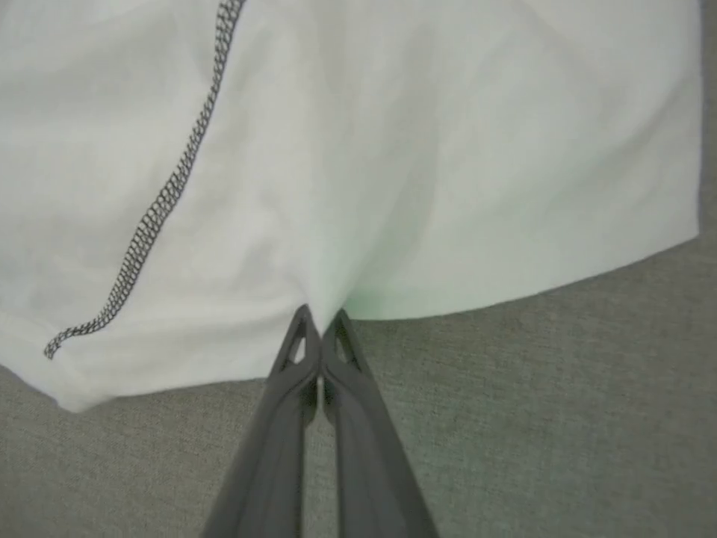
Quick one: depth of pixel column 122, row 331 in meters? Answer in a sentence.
The estimated depth of pixel column 122, row 331 from the camera is 0.139 m.
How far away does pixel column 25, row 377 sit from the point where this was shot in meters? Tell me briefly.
The depth of pixel column 25, row 377 is 0.144 m.
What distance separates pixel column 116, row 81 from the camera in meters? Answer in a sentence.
In camera coordinates, pixel column 116, row 81 has a depth of 0.136 m.
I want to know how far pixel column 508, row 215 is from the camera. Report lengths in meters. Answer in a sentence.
In camera coordinates, pixel column 508, row 215 has a depth of 0.131 m.
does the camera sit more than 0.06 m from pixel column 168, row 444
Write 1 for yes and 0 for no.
1
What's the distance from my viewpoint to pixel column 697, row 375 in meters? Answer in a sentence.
The camera is separated from pixel column 697, row 375 by 0.128 m.
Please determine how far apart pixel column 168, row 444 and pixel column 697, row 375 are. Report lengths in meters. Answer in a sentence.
The direct distance between pixel column 168, row 444 and pixel column 697, row 375 works out to 0.195 m.
